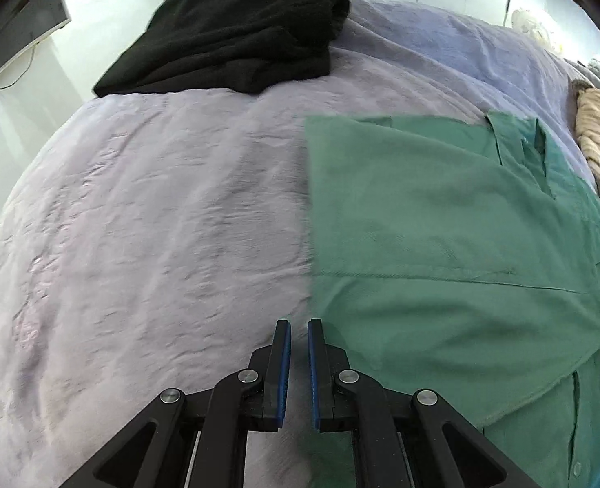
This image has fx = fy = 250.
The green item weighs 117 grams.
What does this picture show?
A black two-jawed gripper is over a pale purple-grey bed cover on which a folded green garment and a black cloth are lying.

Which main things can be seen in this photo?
Green garment, black cloth, pale purple-grey bedding, gripper jaws

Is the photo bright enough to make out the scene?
Yes, the scene is brightly lit and easy to make out.

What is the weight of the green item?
The green item weighs 117 grams.

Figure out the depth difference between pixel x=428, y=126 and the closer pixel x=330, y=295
Pixel x=428, y=126 is 0.057 meters farther back.

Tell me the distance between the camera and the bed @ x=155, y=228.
Maybe 0.167 meters.

